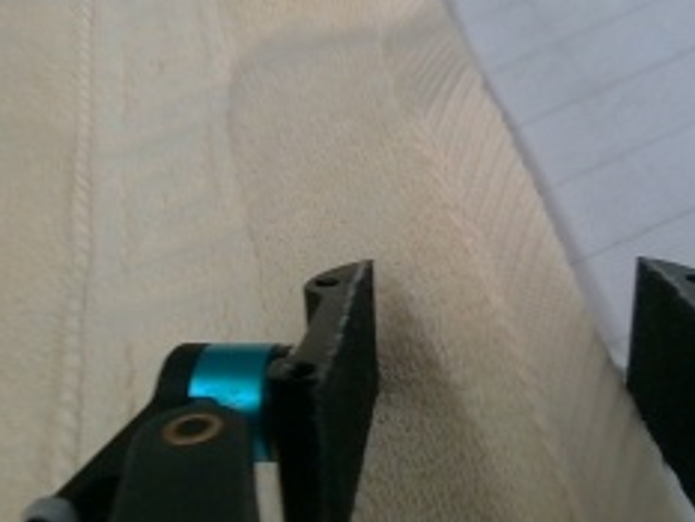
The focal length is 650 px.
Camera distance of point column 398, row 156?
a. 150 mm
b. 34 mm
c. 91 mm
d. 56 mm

a. 150 mm

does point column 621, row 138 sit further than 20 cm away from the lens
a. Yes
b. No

b. No

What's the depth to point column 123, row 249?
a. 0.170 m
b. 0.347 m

a. 0.170 m

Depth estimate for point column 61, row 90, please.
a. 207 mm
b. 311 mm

a. 207 mm

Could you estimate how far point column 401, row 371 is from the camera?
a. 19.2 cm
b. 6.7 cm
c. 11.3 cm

c. 11.3 cm

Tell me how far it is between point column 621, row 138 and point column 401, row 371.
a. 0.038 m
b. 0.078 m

b. 0.078 m

